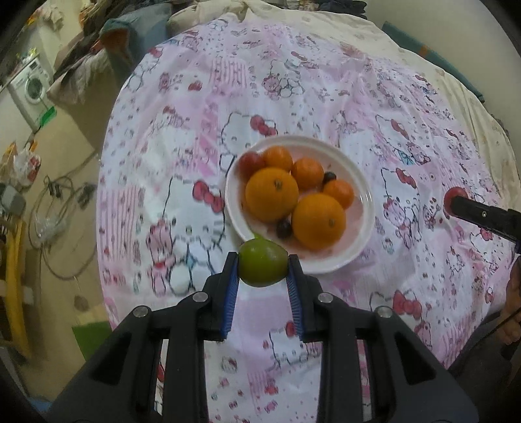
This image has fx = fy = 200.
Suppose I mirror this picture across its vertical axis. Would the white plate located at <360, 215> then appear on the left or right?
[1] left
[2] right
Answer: 1
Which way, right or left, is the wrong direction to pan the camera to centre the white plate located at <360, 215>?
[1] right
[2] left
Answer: 2
